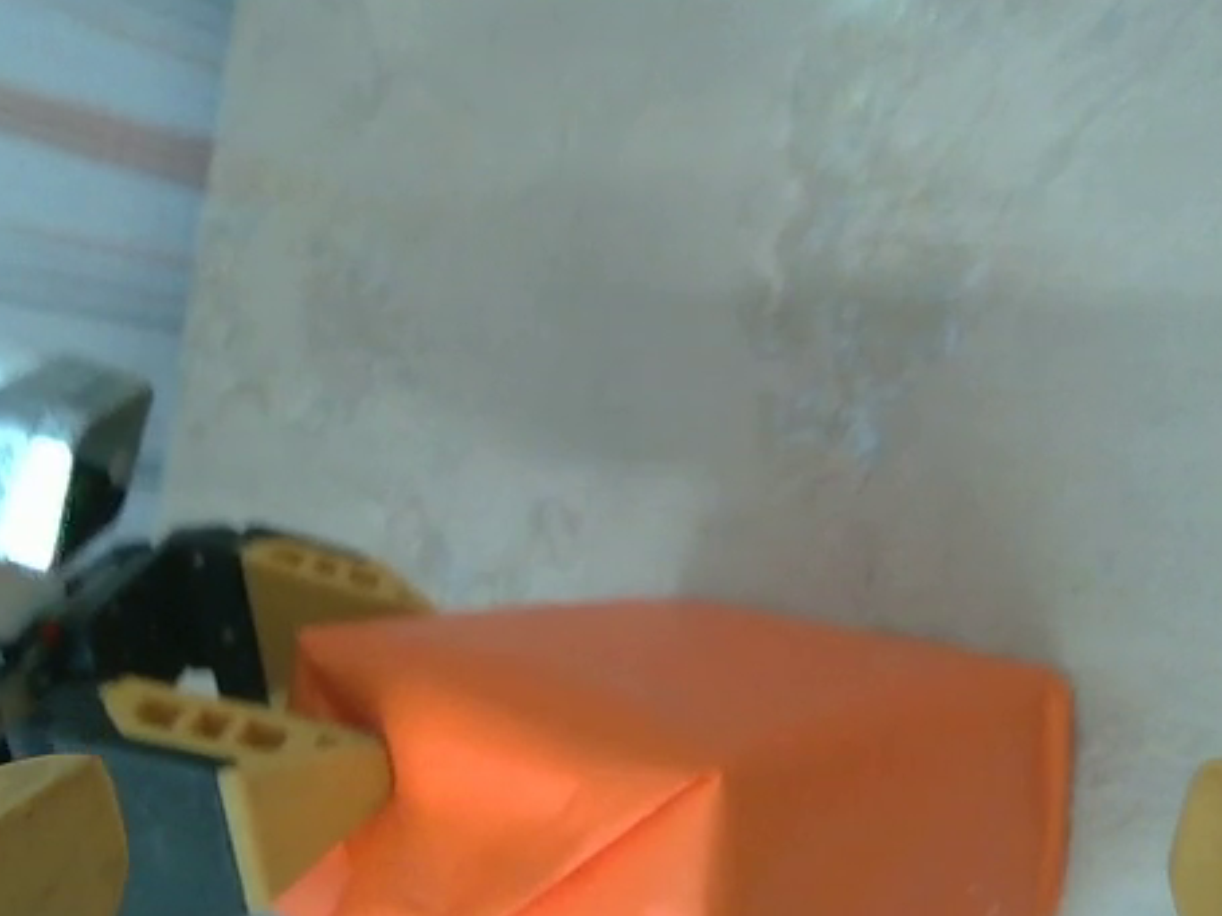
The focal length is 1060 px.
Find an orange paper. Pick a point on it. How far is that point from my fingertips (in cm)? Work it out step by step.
Where the fingertips would meet: at (646, 807), depth ≈ 9.4 cm
Orange paper: at (688, 836), depth ≈ 18.4 cm
Ahead = object depth - fingertip depth = 18.4 - 9.4 = 9.0 cm
Right of the fingertips ≈ 0.8 cm
Down from the fingertips ≈ 3.8 cm
Total distance = √(ahead² + right² + down²) = √(9.0² + 0.8² + 3.8²) = 9.8 cm
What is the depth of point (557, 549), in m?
0.439
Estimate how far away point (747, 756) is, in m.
0.194
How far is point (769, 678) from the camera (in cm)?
25.4
